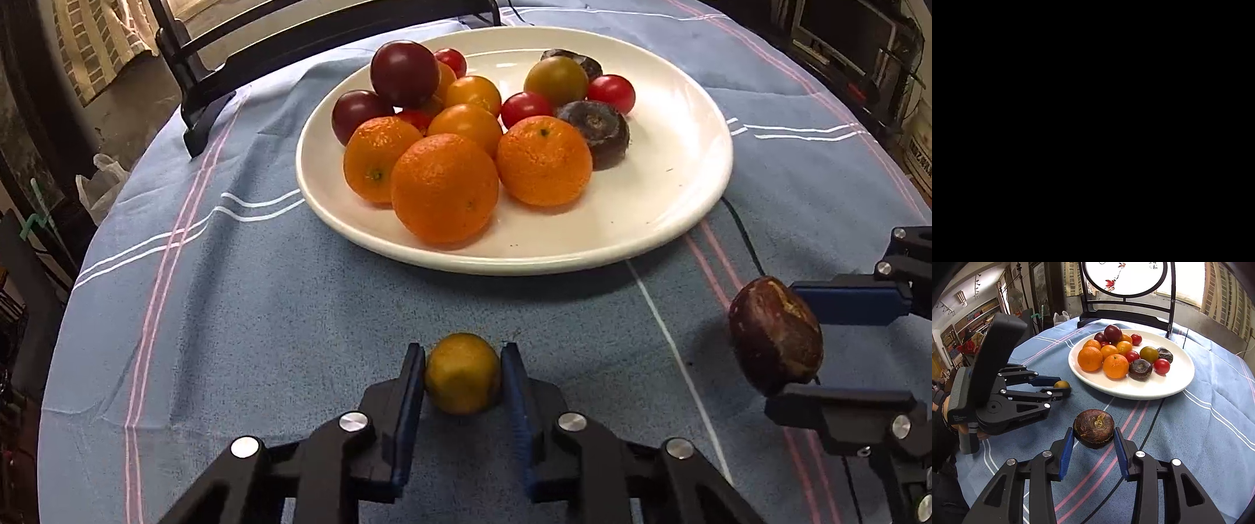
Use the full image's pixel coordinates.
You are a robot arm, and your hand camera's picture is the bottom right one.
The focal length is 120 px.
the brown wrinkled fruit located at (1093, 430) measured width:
0.041 m.
